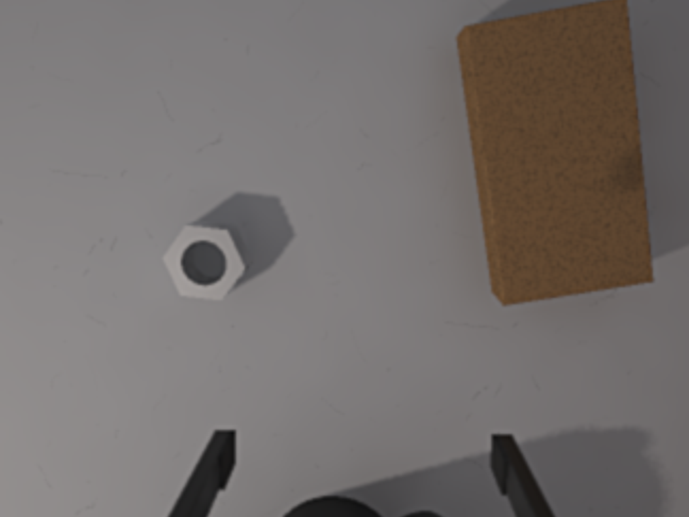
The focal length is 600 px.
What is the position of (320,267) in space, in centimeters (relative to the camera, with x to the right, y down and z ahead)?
(-1.1, 0.4, 28.1)

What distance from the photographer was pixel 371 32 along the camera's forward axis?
0.855 feet

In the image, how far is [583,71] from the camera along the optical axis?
0.769 feet

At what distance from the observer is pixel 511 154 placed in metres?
0.242

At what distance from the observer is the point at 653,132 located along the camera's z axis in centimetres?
26.3

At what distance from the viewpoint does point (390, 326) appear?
0.285 m

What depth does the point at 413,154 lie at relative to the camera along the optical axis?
0.270 metres

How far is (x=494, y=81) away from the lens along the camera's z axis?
23.7 cm

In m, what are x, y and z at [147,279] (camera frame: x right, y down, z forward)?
(-0.093, 0.010, 0.286)

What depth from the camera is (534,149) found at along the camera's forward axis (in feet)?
0.791
